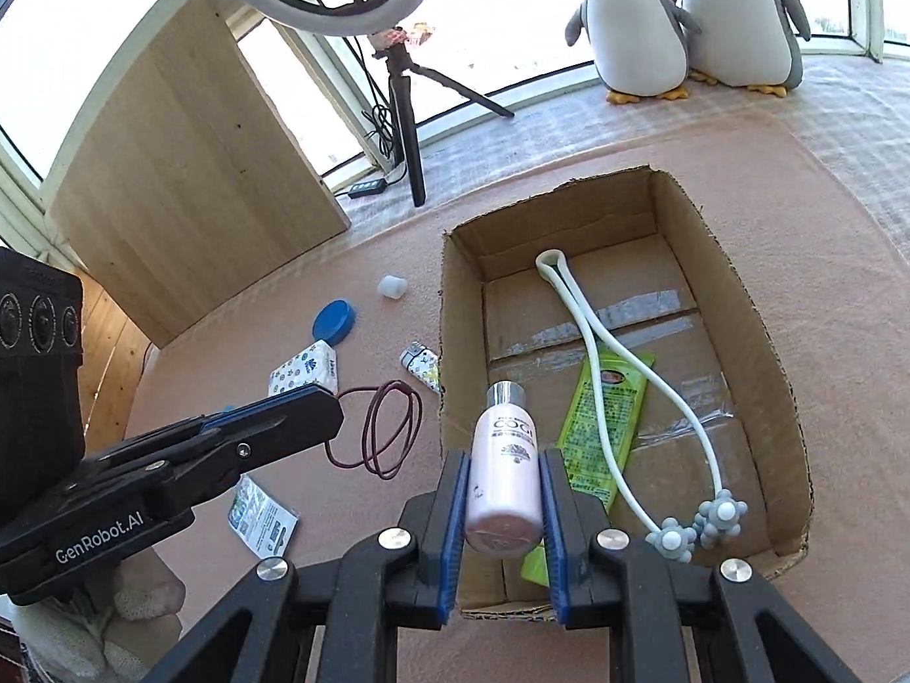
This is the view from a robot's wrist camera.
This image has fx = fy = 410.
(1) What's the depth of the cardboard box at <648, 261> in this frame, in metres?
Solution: 0.277 m.
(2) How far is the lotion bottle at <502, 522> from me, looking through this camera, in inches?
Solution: 3.6 in.
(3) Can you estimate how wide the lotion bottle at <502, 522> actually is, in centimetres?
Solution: 1.8 cm.
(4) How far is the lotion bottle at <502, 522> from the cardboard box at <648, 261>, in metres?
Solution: 0.239 m.
